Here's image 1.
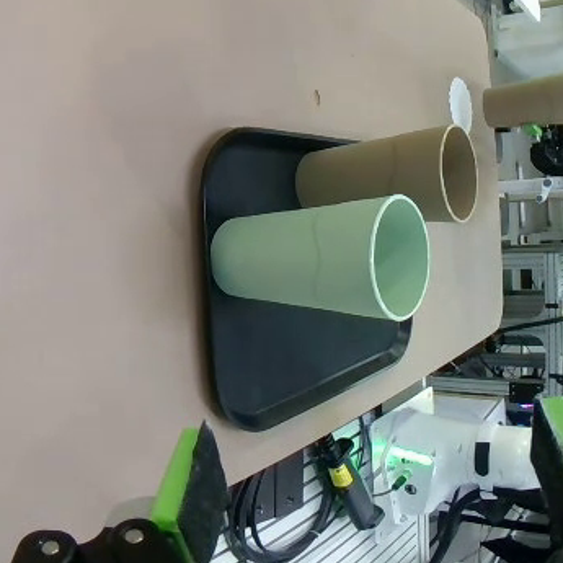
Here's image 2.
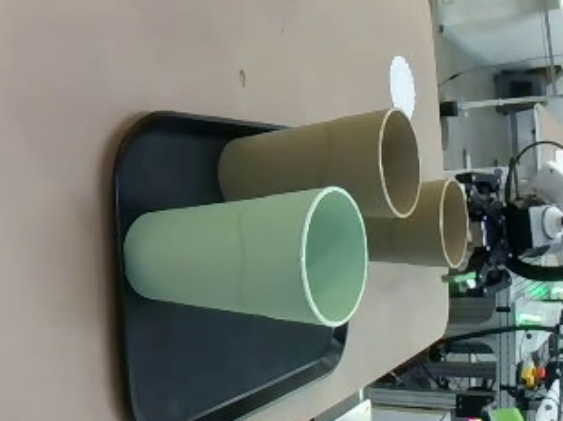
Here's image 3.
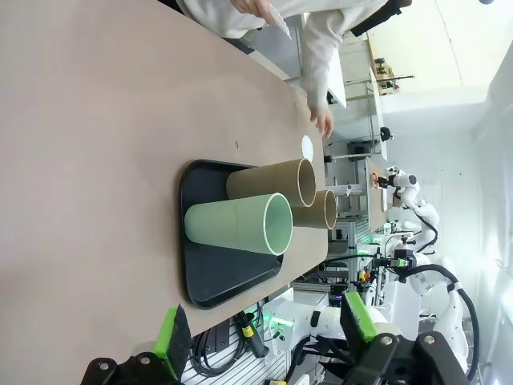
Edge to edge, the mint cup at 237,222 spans 7.3 centimeters.
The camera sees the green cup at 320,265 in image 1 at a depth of 39.6 centimeters.
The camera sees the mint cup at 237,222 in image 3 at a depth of 39.4 centimeters.
